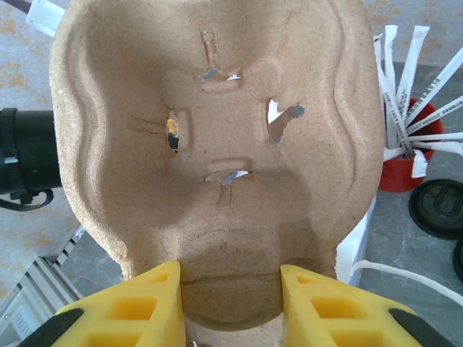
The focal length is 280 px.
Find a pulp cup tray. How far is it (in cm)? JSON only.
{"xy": [217, 137], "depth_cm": 12.4}
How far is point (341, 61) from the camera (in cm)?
8.7
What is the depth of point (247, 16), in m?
0.10
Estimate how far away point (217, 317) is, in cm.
8.7
